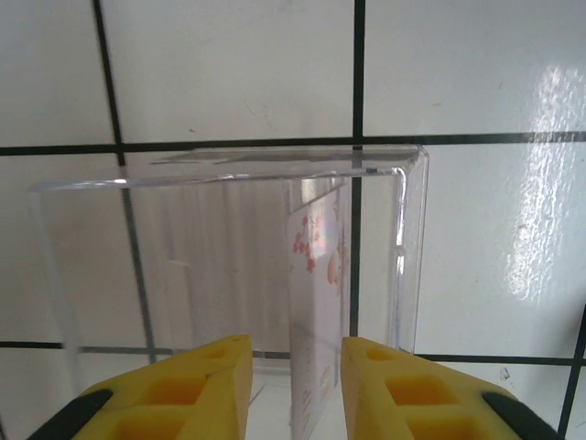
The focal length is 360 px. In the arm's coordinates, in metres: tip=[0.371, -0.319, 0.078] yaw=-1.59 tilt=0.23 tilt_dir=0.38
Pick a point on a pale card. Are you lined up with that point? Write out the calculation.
Pale card: at (316, 275)
Spot straight below the gripper: (301, 320)
Error right in the image: about 0.004 m
Error up in the image: about 0.010 m
Image right, in the arm's axes = (cos(yaw), sin(yaw)) = (cos(-1.59), sin(-1.59)) = (-0.019, -1.000)
Image up, in the arm's axes = (-sin(yaw), cos(yaw)) = (1.000, -0.019)
Move = error right * image right + error up * image up = 0.004 * (-0.019, -1.000) + 0.010 * (1.000, -0.019) = (0.010, -0.004) m
Target = tip + move = (0.371, -0.319) + (0.010, -0.004) = (0.381, -0.323) m
Distance to move = sqrt(0.010^2 + (-0.004)^2) = 0.011 m
Lined up (within 0.02 m)? 0.011 < 0.02, so yes
